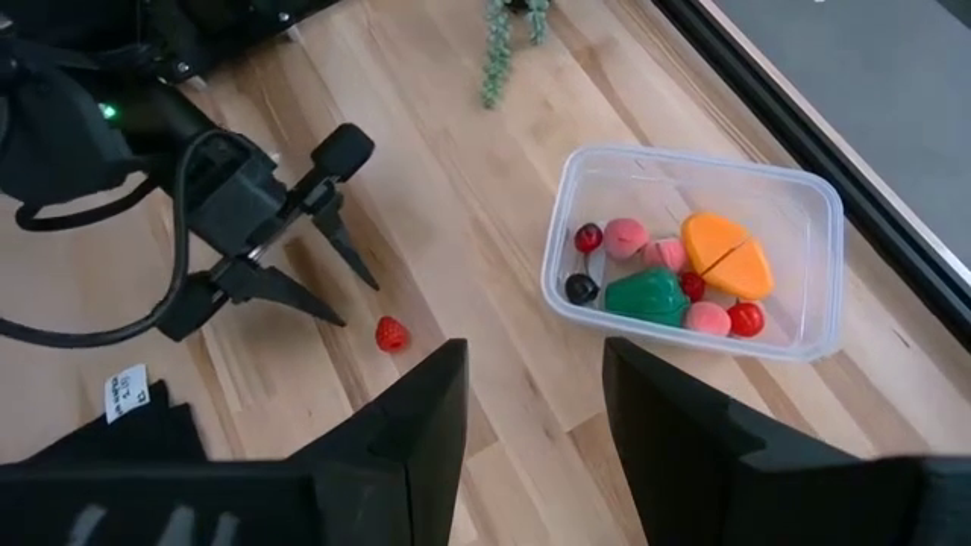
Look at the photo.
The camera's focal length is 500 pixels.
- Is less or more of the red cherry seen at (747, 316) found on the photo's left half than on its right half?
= less
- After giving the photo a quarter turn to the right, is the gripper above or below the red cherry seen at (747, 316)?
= above
